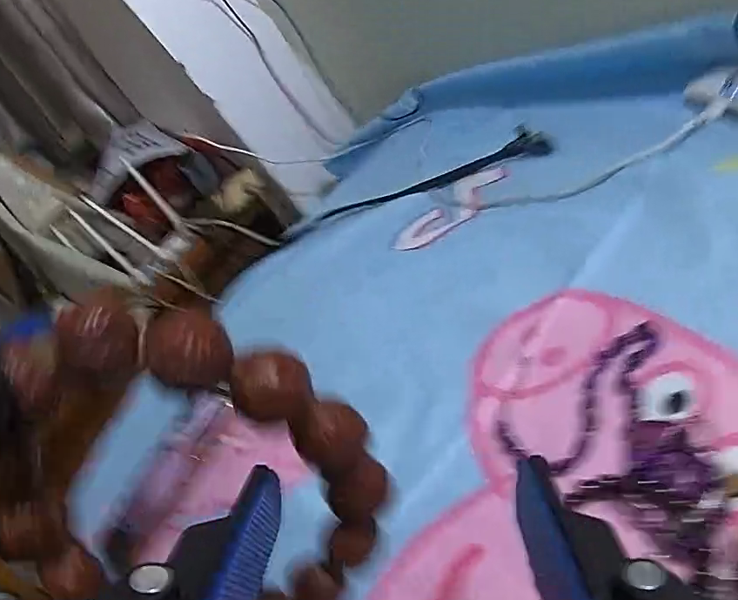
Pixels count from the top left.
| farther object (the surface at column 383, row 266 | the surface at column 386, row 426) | surface at column 383, row 266 |
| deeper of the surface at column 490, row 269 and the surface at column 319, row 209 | surface at column 319, row 209 |
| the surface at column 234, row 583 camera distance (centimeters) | 8.1 |
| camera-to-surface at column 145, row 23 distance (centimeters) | 61.1 |
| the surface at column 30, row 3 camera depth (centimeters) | 74.0 |
